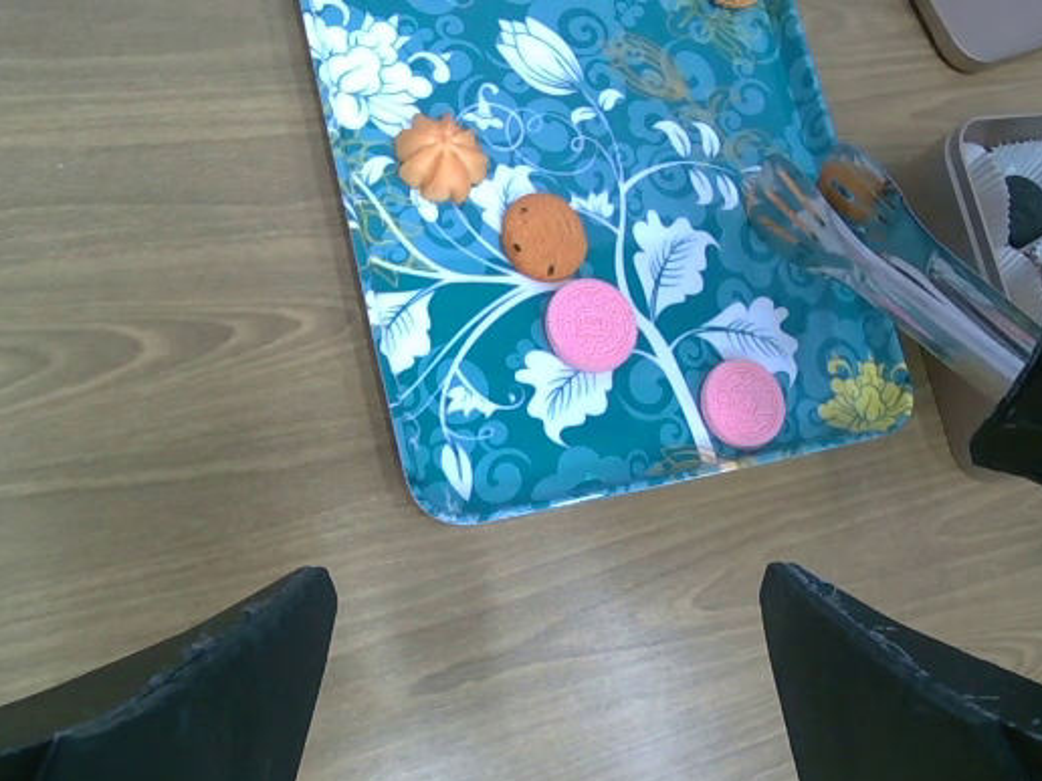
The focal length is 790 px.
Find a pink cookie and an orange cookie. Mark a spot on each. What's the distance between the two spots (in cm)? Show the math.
Pink cookie: pixel (590, 323), depth ~ 36.6 cm
Orange cookie: pixel (544, 237), depth ~ 36.6 cm
Gap across the image ~ 4.6 cm
Depth gap = 36.6 - 36.6 = 0.0 cm
Total distance = sqrt(gap across the image**2 + depth gap**2) = sqrt(4.6**2 + 0.0**2) = 4.6 cm
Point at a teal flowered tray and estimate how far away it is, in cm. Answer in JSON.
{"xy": [631, 109], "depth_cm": 39.8}
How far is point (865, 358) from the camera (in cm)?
41.4
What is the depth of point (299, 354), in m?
0.332
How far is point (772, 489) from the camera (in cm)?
38.8
